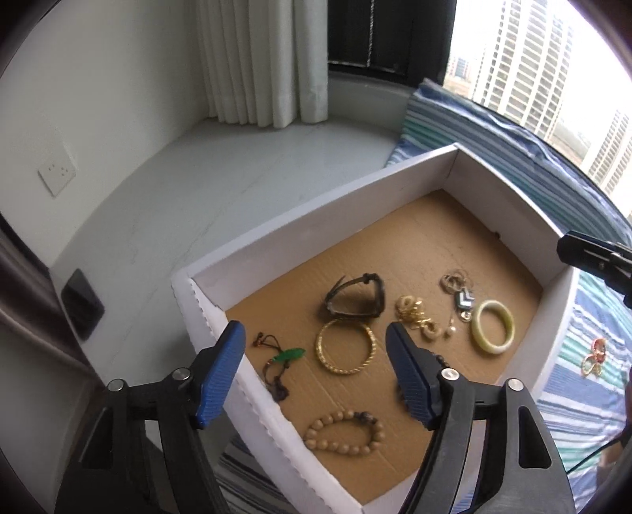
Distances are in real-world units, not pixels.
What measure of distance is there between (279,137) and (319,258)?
354mm

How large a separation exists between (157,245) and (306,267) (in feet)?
0.82

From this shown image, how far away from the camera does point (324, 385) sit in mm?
228

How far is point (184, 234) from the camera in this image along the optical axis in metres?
0.35

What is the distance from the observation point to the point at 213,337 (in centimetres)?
16.7

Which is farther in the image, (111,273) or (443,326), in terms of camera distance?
(111,273)

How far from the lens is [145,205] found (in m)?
0.40

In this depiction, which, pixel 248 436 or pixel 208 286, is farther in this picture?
pixel 208 286

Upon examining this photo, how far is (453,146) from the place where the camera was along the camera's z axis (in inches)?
12.96

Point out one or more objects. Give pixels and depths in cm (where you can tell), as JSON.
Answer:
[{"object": "white box", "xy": [300, 221], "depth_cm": 24.0}, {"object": "wooden bead bracelet", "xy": [343, 433]}, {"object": "gold bangle", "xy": [345, 351]}, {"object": "cord", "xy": [290, 354]}, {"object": "jade bangle", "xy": [493, 325]}, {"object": "white ledge", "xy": [189, 206], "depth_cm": 38.6}]

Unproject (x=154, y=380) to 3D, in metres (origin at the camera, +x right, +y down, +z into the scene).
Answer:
(-0.196, 0.146, 0.225)

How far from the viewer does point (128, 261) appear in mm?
322

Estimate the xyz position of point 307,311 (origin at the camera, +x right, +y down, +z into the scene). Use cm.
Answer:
(-0.8, 5.7, 27.5)

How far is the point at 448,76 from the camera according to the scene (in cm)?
43.3

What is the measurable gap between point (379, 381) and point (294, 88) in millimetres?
595

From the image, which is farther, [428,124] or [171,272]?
[428,124]

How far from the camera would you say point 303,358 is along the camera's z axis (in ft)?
0.80

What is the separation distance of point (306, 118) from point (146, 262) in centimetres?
48.6
